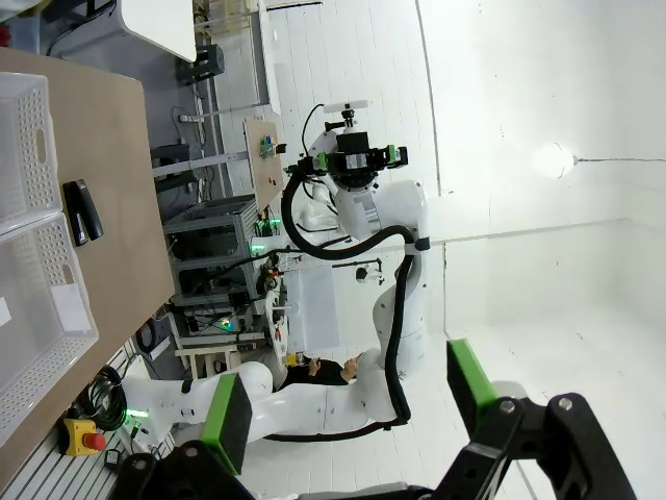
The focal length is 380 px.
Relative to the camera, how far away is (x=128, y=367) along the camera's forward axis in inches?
34.68

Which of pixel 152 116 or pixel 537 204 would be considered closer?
pixel 152 116

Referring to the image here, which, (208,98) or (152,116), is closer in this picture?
(152,116)

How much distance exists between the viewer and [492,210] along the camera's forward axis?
4300mm

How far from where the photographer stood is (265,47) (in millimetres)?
2678

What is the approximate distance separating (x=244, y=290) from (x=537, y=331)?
3.79 metres

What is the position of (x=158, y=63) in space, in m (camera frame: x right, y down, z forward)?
(-1.437, -1.574, 2.579)

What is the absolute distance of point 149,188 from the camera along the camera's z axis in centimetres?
89.4

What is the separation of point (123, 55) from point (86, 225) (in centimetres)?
218.8

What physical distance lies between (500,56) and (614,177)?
2.28 meters

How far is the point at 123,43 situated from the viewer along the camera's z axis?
200.2cm

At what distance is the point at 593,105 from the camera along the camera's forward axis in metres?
3.80

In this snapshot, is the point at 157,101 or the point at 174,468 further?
the point at 157,101

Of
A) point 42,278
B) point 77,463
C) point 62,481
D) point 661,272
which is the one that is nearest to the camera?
point 42,278

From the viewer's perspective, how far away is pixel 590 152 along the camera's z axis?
3998 millimetres

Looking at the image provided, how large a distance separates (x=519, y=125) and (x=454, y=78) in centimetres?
97.3

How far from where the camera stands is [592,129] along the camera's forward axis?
3898 millimetres

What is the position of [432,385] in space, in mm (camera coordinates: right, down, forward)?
(1051, 1396, 3811)

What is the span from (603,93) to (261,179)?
14.848ft

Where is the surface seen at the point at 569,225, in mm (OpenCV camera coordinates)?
(3100, -399, 4312)

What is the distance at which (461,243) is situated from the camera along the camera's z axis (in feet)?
14.53

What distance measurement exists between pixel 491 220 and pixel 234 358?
3326 millimetres

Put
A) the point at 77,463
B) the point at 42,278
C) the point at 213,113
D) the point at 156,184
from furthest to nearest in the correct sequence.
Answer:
the point at 213,113 → the point at 156,184 → the point at 77,463 → the point at 42,278
